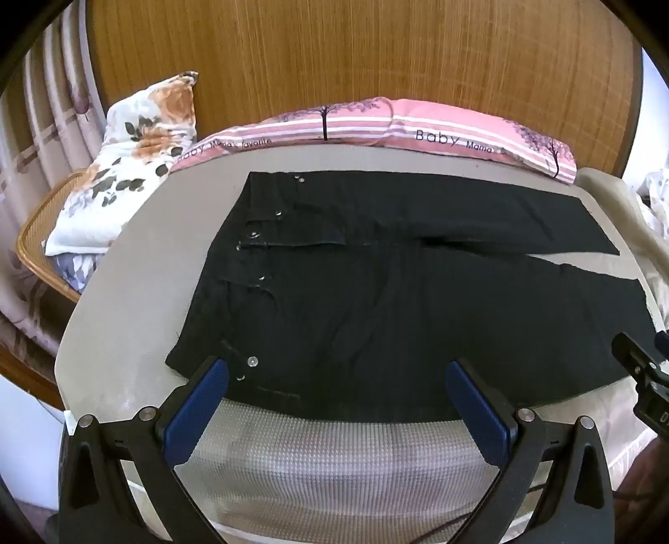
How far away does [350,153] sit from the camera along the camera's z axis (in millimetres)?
479

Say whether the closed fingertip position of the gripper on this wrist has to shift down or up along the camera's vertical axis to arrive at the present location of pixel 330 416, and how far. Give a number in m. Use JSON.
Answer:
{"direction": "down", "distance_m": 0.070}

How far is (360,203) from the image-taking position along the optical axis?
0.359 m

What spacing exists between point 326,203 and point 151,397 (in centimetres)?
33.5

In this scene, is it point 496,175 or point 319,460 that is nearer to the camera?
point 319,460

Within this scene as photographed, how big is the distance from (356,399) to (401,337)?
0.073m

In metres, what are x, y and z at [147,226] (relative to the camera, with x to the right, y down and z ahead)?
(-0.365, -0.110, 0.392)

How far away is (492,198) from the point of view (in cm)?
37.9

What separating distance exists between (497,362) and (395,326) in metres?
0.113

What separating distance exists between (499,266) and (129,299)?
51.1cm

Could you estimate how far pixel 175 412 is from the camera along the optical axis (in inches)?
2.56

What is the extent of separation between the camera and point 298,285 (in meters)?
0.270

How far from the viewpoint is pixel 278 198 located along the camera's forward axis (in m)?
0.367

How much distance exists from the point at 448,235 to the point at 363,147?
0.321 meters

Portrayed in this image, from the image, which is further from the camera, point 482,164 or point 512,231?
point 482,164

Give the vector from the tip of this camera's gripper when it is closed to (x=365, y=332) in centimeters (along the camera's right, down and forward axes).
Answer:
(2.8, 1.1, 10.6)

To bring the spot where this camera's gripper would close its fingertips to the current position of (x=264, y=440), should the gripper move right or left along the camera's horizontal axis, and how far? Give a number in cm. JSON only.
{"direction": "left", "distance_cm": 5.7}

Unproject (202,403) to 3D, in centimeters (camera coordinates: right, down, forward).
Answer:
(-5.1, 4.6, 8.1)

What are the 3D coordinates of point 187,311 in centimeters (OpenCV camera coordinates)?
(-17.8, 3.4, 27.0)

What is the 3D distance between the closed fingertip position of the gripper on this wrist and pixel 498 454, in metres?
0.093

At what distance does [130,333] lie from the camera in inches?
9.84

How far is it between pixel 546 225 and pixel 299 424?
484 mm

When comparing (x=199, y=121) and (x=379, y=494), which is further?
(x=199, y=121)

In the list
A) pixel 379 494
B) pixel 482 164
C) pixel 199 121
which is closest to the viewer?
pixel 379 494

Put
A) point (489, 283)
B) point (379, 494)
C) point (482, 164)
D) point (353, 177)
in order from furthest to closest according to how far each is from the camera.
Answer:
point (482, 164) → point (353, 177) → point (489, 283) → point (379, 494)

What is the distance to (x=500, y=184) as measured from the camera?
16.19 inches

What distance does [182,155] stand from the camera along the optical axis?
0.527 metres
